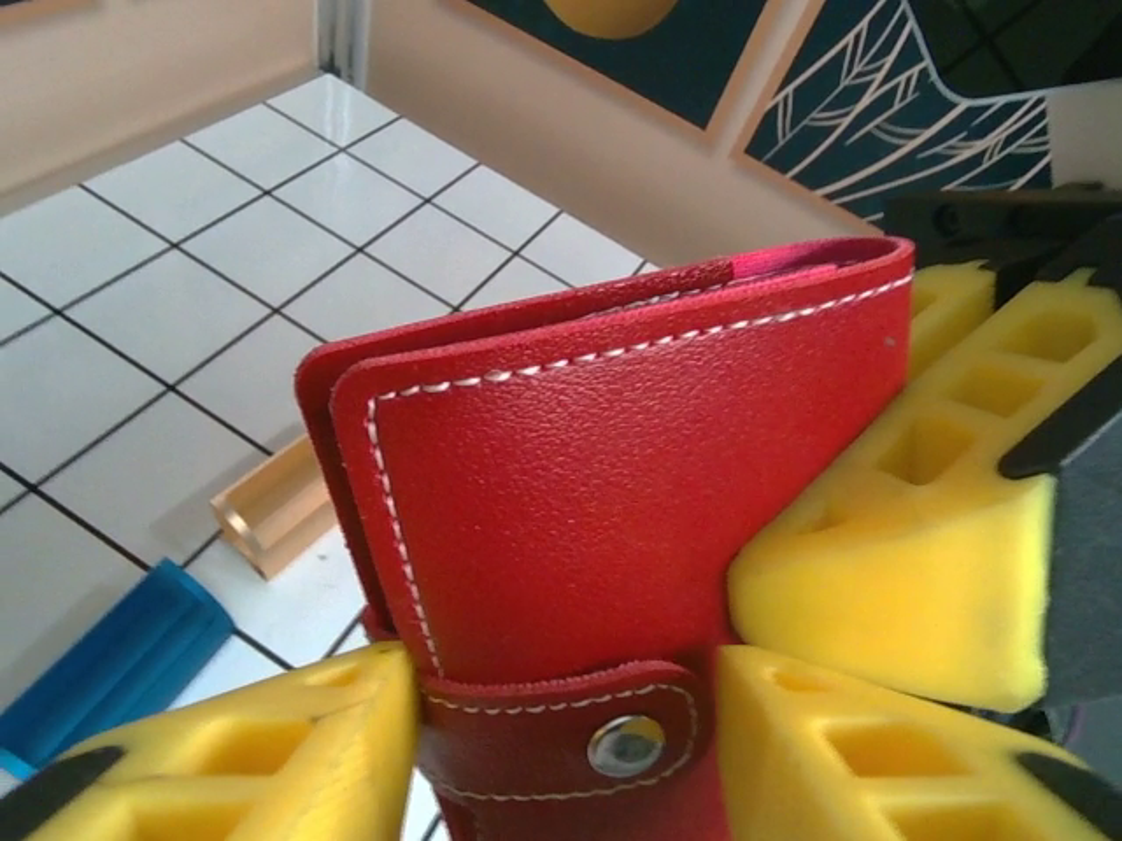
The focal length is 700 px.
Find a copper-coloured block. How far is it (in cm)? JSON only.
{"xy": [272, 507], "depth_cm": 41.2}
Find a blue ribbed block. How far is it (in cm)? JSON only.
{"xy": [107, 657], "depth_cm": 33.8}
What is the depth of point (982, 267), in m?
0.113
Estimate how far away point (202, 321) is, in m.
0.505
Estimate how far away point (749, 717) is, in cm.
7.6
